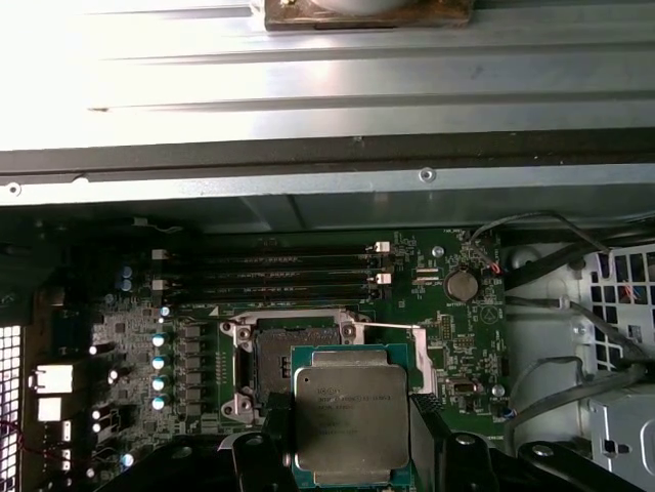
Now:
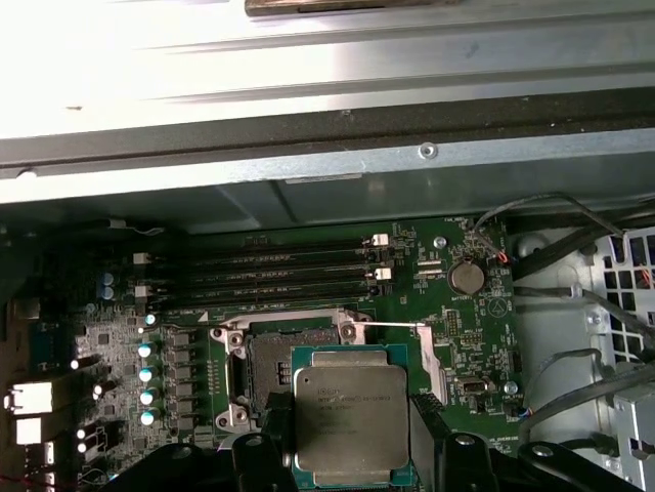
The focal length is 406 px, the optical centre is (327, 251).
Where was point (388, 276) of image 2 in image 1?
[388, 281]
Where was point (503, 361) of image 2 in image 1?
[492, 365]
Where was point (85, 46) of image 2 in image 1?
[113, 52]
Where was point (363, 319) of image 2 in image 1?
[363, 319]
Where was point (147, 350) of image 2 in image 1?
[161, 339]
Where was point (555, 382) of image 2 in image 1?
[538, 386]
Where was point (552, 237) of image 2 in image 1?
[543, 251]
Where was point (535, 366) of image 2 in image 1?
[521, 370]
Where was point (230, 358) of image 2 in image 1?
[238, 351]
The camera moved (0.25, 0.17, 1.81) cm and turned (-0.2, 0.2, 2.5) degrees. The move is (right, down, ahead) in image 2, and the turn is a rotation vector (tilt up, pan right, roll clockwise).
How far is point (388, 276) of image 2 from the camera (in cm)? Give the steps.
Same point in image 1: (388, 281)
Lens distortion: small
Corrected for the turn = (388, 281) rotated by (0.2, -0.2, -2.5) degrees = (388, 277)
Shift in y = 277 - 276 = 1 px, too small to triangulate
Depth by eye: about 24.2 cm
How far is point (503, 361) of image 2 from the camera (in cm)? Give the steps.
Same point in image 1: (492, 365)
Lens distortion: small
Corrected for the turn = (492, 365) rotated by (0.2, -0.2, -2.5) degrees = (495, 356)
Shift in x = 495 - 503 = -8 px, too small to triangulate
Depth by eye: about 25.3 cm
